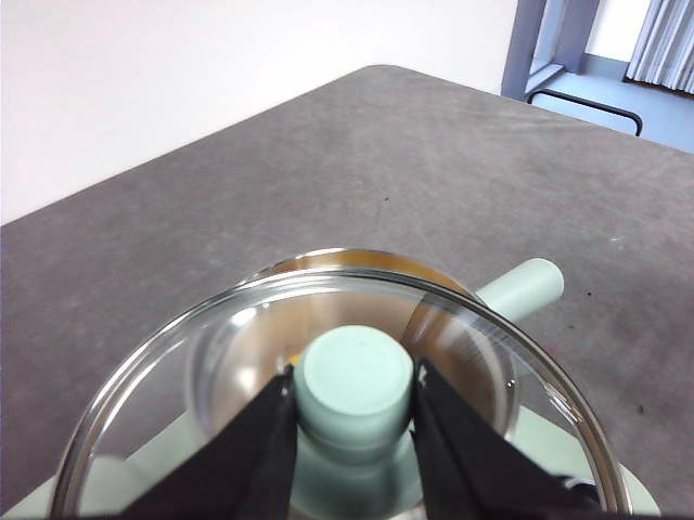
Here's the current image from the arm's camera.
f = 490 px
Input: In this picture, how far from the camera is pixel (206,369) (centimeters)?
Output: 17.1 cm
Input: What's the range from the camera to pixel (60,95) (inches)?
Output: 20.7 in
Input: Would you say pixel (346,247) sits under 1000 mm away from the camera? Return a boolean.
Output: True
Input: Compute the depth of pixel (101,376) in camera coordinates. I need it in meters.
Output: 0.391 m
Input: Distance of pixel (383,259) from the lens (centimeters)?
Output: 25.2 cm
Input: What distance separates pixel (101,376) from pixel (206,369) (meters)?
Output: 0.270 m
